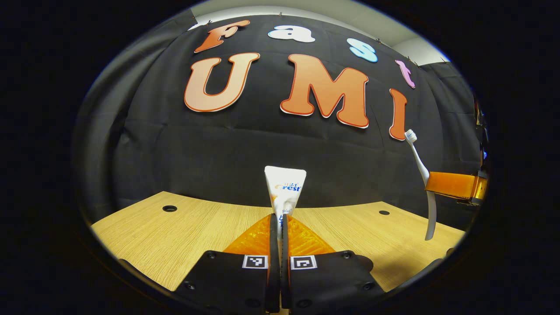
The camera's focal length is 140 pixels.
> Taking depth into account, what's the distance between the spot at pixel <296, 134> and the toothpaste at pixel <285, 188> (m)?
Roughly 0.394 m.
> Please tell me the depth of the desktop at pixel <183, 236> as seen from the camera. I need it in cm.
Its depth is about 26.8 cm.
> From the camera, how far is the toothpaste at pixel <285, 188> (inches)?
I'd say 5.9 in.
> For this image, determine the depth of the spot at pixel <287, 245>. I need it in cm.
Approximately 8.1 cm.
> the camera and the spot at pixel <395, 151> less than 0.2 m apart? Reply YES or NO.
NO
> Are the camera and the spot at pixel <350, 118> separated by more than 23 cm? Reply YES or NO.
YES
